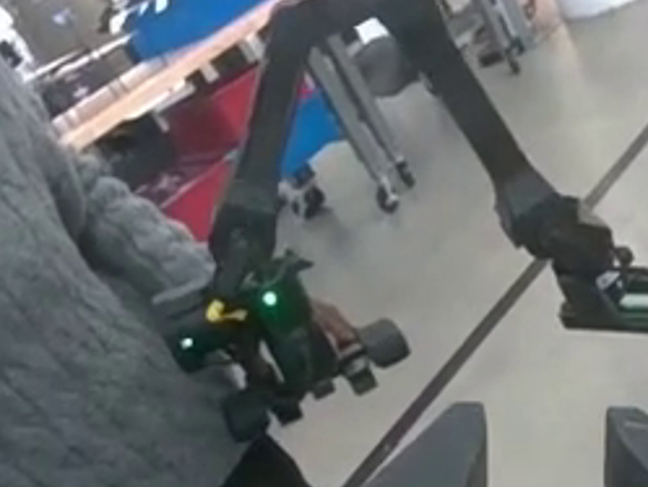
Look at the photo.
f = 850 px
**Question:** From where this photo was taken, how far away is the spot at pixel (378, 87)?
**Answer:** 3.93 m

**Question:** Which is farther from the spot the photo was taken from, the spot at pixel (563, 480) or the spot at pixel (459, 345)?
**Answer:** the spot at pixel (459, 345)

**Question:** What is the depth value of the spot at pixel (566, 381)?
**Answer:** 2.08 m

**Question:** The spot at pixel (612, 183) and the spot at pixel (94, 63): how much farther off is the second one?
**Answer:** 0.63 m

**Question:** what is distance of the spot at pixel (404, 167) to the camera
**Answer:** 3.72 m

